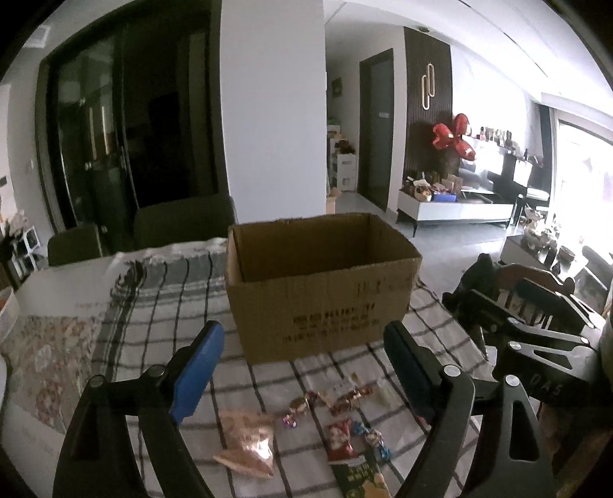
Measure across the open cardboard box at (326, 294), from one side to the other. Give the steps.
Actual size ≈ 20.7 cm
Edges: (316, 216), (334, 351)
Apparent size = √((334 − 316)² + (351 − 216)²) = 136 px
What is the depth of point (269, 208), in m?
1.431
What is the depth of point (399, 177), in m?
2.378
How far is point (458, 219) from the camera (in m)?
2.242
